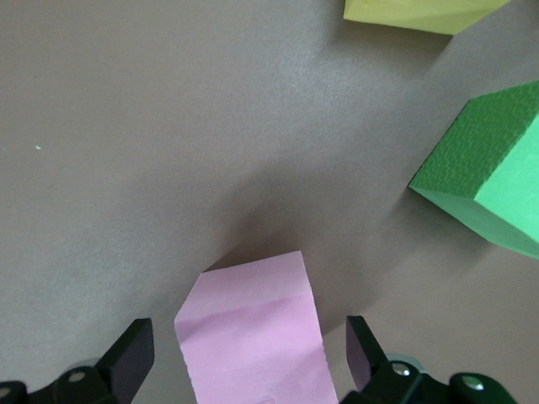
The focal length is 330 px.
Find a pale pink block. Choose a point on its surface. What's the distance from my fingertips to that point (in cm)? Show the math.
Where the fingertips would meet: at (250, 321), depth: about 16.4 cm
Pale pink block: at (249, 338), depth: about 13.7 cm
Forward = object depth - fingertip depth = 13.7 - 16.4 = -2.7 cm
Right of the fingertips: about 0.2 cm
Down from the fingertips: about -0.3 cm
Total distance = sqrt(forward^2 + right^2 + down^2) = sqrt((-2.7)^2 + 0.2^2 + (-0.3)^2) = 2.7 cm
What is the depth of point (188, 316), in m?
0.142
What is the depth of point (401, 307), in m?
0.201
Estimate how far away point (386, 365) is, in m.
0.106
